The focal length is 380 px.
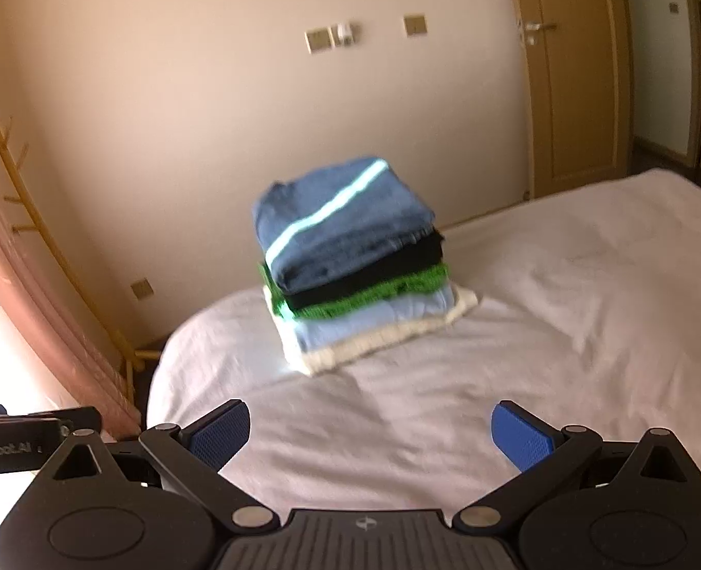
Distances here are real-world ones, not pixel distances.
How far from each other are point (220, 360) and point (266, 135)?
1.028 meters

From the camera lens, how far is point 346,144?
1478 mm

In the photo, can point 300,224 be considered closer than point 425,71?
Yes

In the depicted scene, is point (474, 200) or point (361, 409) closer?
point (361, 409)

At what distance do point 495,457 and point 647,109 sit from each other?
333.1 cm

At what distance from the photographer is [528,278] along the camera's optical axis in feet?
1.981

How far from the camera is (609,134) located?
1624 mm

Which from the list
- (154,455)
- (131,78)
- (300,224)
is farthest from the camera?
(131,78)

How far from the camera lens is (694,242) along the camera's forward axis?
56.9cm

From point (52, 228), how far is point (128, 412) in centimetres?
82.2

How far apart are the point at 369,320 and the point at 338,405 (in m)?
0.132

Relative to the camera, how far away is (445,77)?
141.2cm

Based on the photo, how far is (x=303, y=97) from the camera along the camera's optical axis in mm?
1331

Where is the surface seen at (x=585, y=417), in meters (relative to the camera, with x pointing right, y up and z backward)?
(0.297, -0.162, -0.398)

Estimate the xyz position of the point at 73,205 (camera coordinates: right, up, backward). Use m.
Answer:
(-1.112, 0.348, -1.227)

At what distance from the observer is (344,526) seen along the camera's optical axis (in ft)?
0.172

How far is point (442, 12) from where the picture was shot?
124.9 cm

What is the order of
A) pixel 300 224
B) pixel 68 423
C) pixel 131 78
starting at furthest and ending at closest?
1. pixel 131 78
2. pixel 300 224
3. pixel 68 423

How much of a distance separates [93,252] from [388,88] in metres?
1.376

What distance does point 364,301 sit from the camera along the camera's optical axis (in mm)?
565

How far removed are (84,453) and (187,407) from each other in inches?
21.58

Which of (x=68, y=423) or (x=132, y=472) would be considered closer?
(x=132, y=472)

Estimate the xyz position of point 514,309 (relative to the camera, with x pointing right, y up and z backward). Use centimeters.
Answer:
(25.9, -3.6, -56.7)
